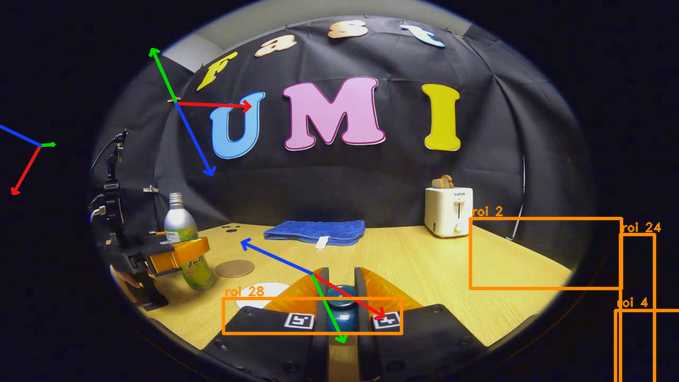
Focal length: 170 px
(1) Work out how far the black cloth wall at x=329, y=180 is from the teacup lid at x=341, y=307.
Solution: 61.1cm
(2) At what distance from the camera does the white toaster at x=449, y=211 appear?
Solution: 44.8cm
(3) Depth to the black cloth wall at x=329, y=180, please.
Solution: 67.7cm
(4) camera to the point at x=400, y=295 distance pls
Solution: 8.8cm
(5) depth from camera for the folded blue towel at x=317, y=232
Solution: 60.8cm
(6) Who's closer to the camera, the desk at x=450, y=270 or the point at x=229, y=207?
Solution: the desk at x=450, y=270
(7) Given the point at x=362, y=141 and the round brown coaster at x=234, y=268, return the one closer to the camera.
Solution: the round brown coaster at x=234, y=268
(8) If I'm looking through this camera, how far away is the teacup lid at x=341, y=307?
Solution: 8.6cm
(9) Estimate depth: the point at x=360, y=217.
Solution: 70.9cm
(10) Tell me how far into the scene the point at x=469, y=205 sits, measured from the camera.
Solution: 42.1cm
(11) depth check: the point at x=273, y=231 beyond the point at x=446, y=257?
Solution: yes
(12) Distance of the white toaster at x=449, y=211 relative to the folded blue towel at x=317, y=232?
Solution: 46.1cm
